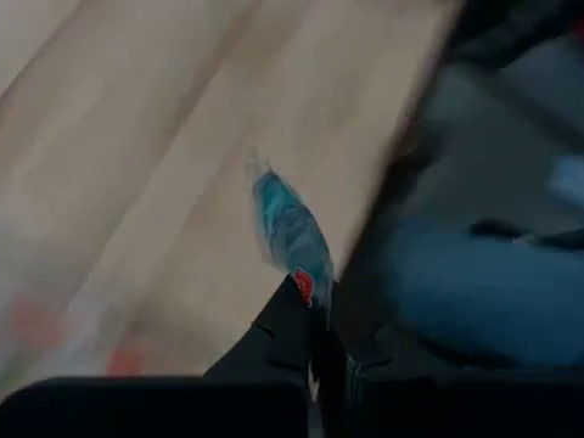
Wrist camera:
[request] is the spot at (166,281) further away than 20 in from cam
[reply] nope
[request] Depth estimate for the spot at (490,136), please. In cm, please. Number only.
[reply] 142
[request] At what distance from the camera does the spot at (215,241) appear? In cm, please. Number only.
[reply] 35
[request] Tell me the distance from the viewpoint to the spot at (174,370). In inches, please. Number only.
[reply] 13
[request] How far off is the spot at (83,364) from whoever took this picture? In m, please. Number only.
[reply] 0.30
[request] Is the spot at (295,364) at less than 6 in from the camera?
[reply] yep
